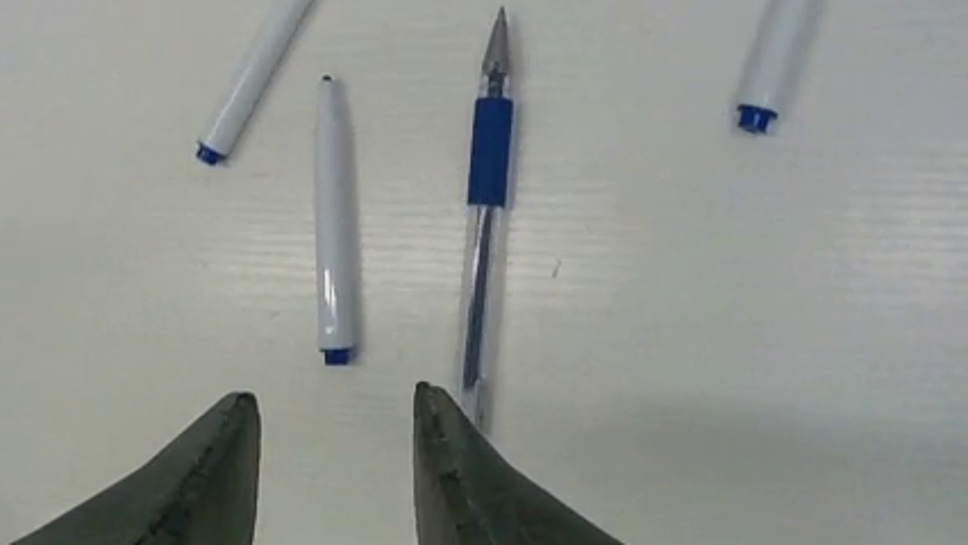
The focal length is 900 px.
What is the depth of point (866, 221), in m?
0.213
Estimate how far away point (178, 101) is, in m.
0.288
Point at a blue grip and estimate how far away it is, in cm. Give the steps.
Pixel: (494, 112)
Endpoints: (486, 204), (495, 98)
Apparent span = sqrt((495 - 486)**2 + (204 - 98)**2) = 106 px
Real span ~ 2.9 cm
Distance from the camera = focal length * real span / apparent span = 900 * 2.9 / 106 = 24.6 cm
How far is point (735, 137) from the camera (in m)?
0.224
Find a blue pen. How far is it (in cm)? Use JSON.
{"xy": [489, 164], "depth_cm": 24.2}
